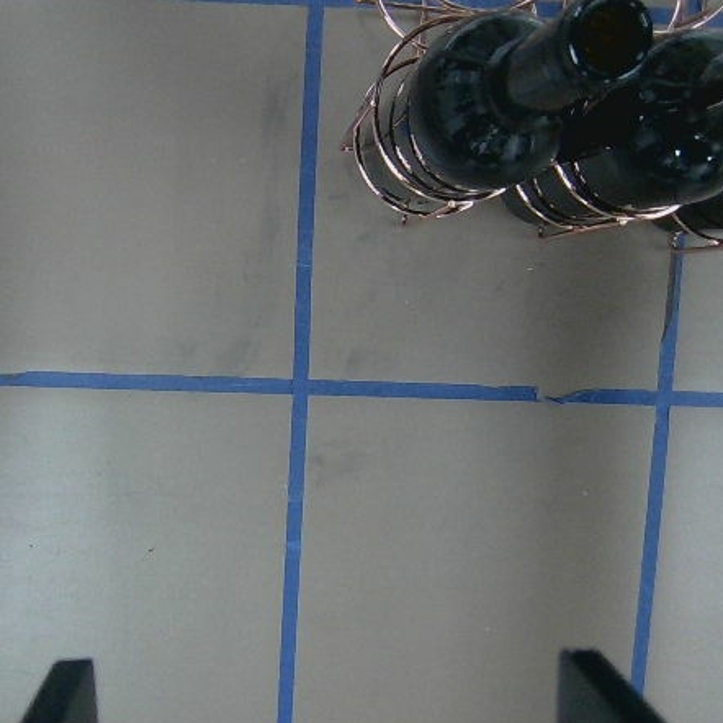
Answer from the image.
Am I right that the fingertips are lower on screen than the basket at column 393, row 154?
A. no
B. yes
B. yes
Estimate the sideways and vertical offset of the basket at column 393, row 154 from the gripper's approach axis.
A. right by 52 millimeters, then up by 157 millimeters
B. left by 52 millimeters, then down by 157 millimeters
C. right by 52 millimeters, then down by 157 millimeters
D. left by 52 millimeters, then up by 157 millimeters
A. right by 52 millimeters, then up by 157 millimeters
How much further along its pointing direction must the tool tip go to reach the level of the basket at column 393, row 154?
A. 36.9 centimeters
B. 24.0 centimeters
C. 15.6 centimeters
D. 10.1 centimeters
B. 24.0 centimeters
